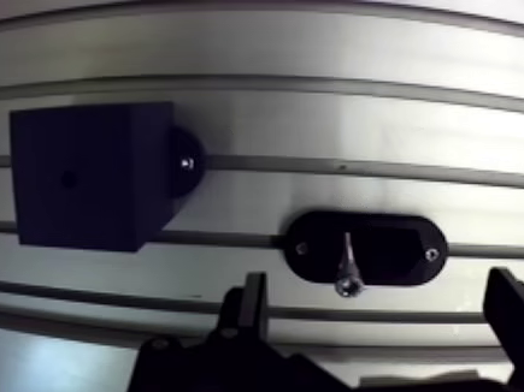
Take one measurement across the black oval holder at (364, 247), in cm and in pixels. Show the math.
Physical size ≈ 10.6 cm
Opposite edges: (280, 244), (448, 252)
Size in pixels = √((448 − 280)² + (252 − 244)²) = 168 px
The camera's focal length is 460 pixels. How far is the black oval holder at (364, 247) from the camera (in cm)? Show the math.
Distance from the camera = focal length × physical size ÷ size in pixels = 460 × 10.6 ÷ 168 = 29.0 cm
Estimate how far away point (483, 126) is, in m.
0.270
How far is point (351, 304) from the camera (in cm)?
30.6
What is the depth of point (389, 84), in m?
0.270
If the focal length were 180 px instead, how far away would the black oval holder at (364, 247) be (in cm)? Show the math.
Distance from the camera = focal length × physical size ÷ size in pixels = 180 × 10.6 ÷ 168 = 11.4 cm
